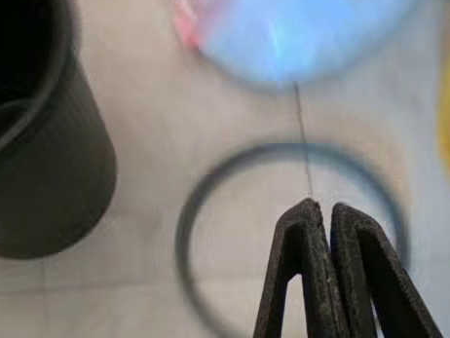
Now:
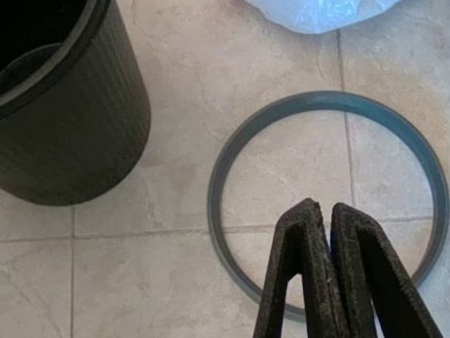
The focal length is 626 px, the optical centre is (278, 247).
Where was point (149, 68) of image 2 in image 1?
[114, 123]
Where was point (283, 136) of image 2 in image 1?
[247, 185]
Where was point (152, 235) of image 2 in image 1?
[121, 286]
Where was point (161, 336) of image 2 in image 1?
out of view
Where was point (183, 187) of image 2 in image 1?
[151, 238]
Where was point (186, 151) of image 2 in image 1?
[153, 202]
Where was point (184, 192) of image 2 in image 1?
[152, 242]
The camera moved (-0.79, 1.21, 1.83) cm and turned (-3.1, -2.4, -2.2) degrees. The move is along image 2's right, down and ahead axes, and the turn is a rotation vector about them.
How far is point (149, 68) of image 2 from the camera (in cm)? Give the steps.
Match in image 1: (114, 123)
Lens distortion: small
With the camera's turn undone = (114, 123) rotated by (3.1, 2.4, 2.2) degrees = (145, 83)
Parallax in y = 83 - 68 = 15 px
Pixels from centre = 83 - 247 = -164 px
Depth = (focal length × move down - pixels from centre × move ahead) / parallax = (626 × 1.21 - (-164) × 1.83) / 15 = (757.46 - (-300.12)) / 15 = 1057.58 / 15 = 70.5 cm
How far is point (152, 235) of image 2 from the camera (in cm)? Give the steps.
Match in image 1: (121, 286)
Lens distortion: small
With the camera's turn undone = (121, 286) rotated by (3.1, 2.4, 2.2) degrees = (148, 246)
Parallax in y = 246 - 235 = 11 px
Pixels from centre = 246 - 247 = -1 px
Depth = (focal length × move down - pixels from centre × move ahead) / parallax = (626 × 1.21 - (-1) × 1.83) / 11 = (757.46 - (-1.83)) / 11 = 759.29 / 11 = 69.0 cm
